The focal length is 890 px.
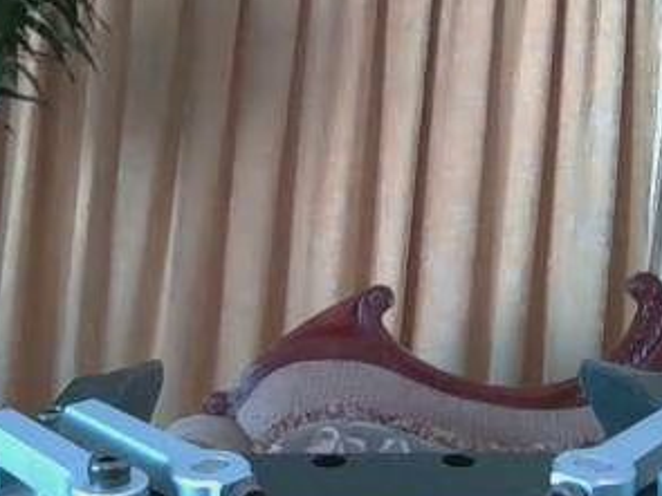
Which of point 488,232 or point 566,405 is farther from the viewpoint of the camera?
point 488,232

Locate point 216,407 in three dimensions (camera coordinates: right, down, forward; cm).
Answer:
(-24.4, 33.7, 192.0)

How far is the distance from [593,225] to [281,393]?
1022mm

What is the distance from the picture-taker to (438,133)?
241.3cm

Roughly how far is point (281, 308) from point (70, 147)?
2.468ft

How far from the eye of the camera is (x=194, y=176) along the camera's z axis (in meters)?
2.485

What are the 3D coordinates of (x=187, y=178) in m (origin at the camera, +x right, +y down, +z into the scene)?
(-0.404, -0.198, 2.487)

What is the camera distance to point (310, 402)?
5.845ft

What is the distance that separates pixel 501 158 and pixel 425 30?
16.17 inches

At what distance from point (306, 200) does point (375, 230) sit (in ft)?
0.687

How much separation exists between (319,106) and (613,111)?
0.799 metres

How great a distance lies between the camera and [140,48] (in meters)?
2.468

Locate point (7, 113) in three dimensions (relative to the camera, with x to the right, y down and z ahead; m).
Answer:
(-0.911, -0.381, 2.465)

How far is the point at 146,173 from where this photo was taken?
2.488 m

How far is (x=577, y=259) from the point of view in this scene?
93.86 inches

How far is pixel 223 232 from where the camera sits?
2.492 metres

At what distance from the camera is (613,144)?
2.364 m

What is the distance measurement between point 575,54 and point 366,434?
1279 mm

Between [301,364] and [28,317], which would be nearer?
[301,364]

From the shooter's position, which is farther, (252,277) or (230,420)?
(252,277)

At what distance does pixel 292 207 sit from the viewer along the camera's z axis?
2.474 metres
